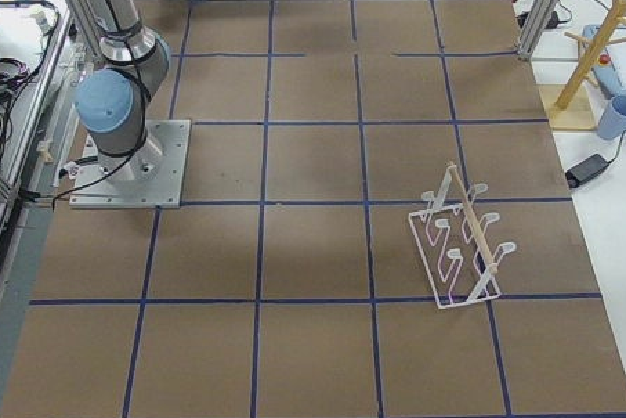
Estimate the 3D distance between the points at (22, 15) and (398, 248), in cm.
235.3
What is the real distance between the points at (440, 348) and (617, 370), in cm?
34.0
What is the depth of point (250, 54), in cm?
142.4
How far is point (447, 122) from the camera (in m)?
1.30
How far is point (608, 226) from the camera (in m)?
1.23
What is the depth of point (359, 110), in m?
1.32
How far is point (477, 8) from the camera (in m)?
1.51
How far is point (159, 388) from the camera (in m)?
0.98
